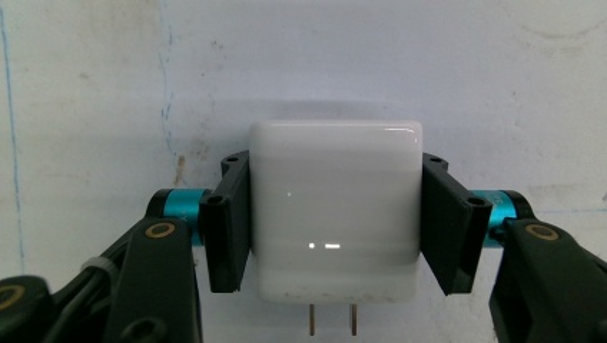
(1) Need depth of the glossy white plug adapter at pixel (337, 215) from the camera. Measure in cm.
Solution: 7.3 centimeters
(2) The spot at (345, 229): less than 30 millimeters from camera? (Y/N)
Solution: N
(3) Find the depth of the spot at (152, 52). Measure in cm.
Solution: 10.5 centimeters
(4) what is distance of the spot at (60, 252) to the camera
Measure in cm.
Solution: 10.7 centimeters
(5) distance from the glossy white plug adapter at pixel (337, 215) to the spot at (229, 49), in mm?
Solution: 70 millimeters
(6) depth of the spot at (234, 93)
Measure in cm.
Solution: 10.6 centimeters
